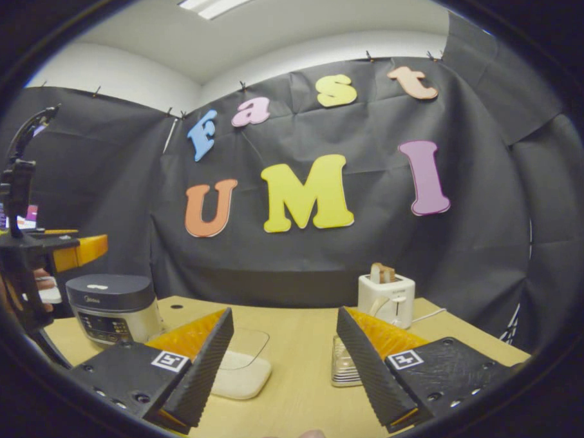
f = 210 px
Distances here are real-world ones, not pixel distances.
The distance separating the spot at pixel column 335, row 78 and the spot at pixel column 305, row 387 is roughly 136.8cm.
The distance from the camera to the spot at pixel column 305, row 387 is 27.5cm.
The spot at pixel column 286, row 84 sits 101.0cm from the camera.
